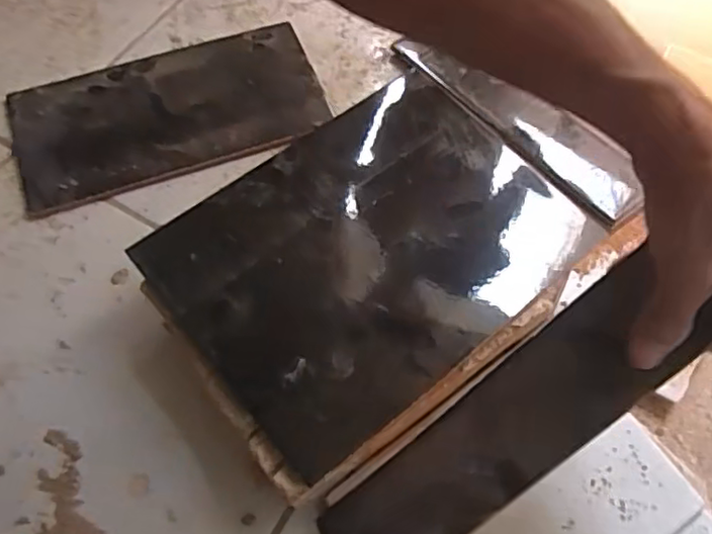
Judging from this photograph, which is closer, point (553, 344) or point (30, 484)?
point (553, 344)

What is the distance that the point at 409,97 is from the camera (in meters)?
0.560

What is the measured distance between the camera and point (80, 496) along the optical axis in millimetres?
483

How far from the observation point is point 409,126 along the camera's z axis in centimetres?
54.3

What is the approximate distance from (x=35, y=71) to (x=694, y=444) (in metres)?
0.715

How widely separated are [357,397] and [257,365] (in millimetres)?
73

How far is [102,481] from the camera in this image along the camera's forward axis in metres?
0.489

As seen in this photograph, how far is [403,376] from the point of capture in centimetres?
44.3

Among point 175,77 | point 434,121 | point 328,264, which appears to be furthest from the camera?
point 175,77

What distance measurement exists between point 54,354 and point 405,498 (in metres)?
0.315

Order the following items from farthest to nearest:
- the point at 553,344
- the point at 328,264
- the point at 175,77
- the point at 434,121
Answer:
1. the point at 175,77
2. the point at 434,121
3. the point at 328,264
4. the point at 553,344

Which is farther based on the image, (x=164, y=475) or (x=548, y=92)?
(x=164, y=475)

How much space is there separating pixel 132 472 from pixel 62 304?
6.34 inches

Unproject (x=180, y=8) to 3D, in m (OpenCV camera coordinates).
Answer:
(-0.197, -0.290, 0.721)

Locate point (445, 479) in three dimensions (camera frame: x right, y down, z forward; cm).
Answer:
(5.7, 13.5, 40.6)

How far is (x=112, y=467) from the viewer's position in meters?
0.495

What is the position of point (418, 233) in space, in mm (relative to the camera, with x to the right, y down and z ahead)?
(49, -27, 500)

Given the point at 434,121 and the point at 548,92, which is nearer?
the point at 548,92

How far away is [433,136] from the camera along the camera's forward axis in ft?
1.773

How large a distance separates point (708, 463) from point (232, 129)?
514mm

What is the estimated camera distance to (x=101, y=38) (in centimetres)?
70.0

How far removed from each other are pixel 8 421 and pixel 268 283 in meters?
0.238

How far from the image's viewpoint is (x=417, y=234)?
0.499 m
